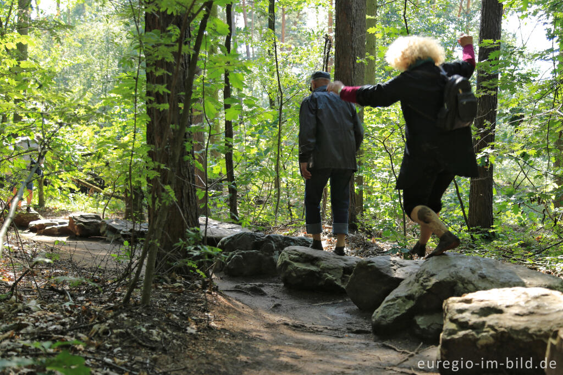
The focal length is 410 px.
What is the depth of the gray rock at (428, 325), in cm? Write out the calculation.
Edge pixels: (432, 312), (432, 342)
Physical size: about 24.4 cm
Size in pixels = 342 - 312 = 30 px
Distance = focal length * physical size / size in pixels = 410 * 24.4 / 30 = 333.5 cm
